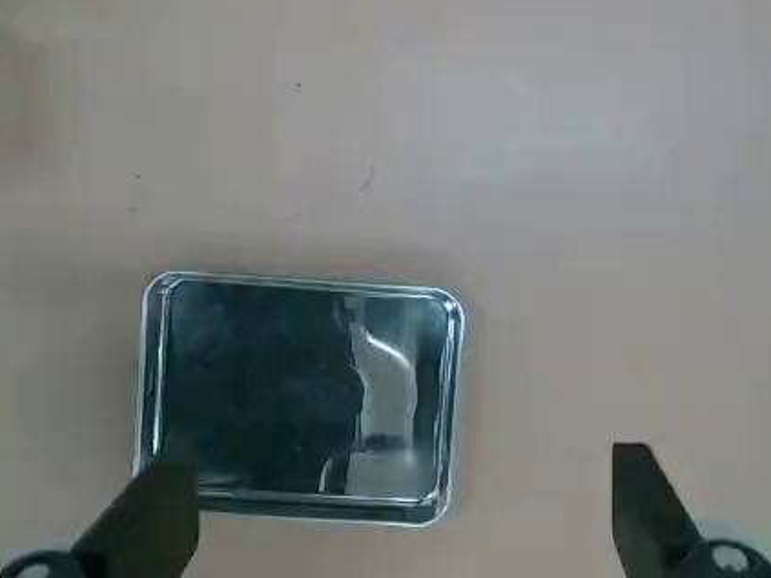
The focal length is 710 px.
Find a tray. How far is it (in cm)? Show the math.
Pixel: (299, 391)
Edge pixels: (139, 386), (454, 409)
Size in the image = √((454 − 139)² + (409 − 386)²) = 316 px
True size ≈ 26.4 cm
Distance from the camera = focal length × true size ÷ size in the image = 710 × 26.4 ÷ 316 = 59.3 cm
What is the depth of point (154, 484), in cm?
12.3
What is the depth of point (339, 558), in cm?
60.8
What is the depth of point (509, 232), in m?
0.60
